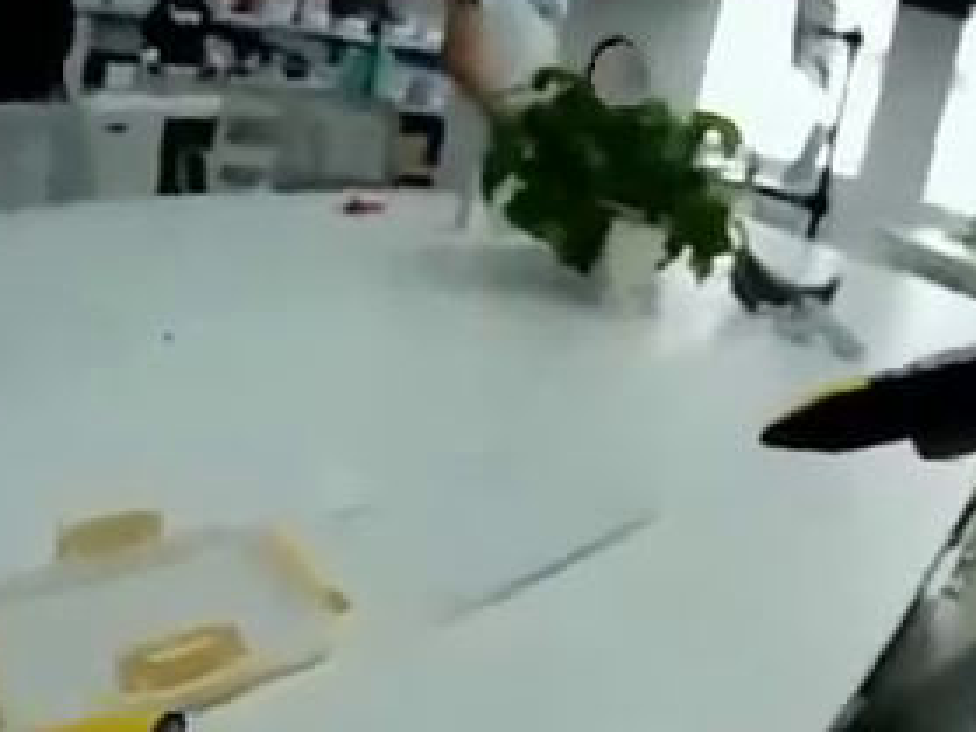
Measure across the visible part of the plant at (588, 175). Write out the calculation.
Real size ~ 31.5 cm
Edges: (490, 146), (728, 217)
Apparent size = sqrt((728 - 490)**2 + (217 - 146)**2) = 248 px
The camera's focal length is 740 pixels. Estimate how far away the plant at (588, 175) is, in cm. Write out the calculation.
Depth = focal length * real size / apparent size = 740 * 31.5 / 248 = 94.0 cm
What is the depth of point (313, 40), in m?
4.49
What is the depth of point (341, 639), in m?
0.32
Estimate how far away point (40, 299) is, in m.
0.59
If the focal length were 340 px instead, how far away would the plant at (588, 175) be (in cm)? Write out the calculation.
Depth = focal length * real size / apparent size = 340 * 31.5 / 248 = 43.2 cm
